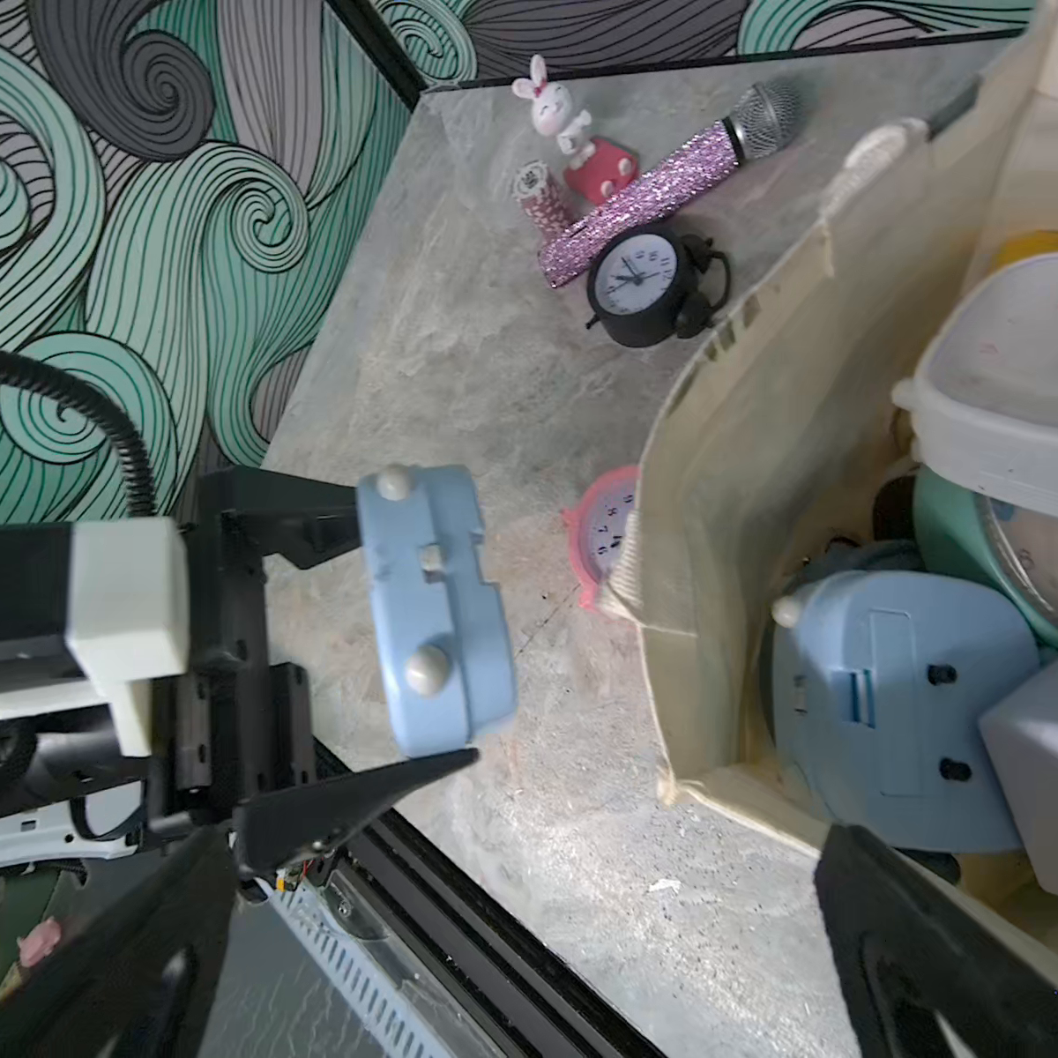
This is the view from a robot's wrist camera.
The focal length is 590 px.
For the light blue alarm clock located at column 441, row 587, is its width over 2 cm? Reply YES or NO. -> YES
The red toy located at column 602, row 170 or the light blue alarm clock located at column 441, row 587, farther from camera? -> That's the red toy.
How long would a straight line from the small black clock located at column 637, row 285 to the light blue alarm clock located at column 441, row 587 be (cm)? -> Roughly 39.3 cm.
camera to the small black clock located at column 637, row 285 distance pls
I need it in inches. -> It's about 19.6 in away.
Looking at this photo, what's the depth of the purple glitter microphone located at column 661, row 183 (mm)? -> The purple glitter microphone located at column 661, row 183 sits about 518 mm away.
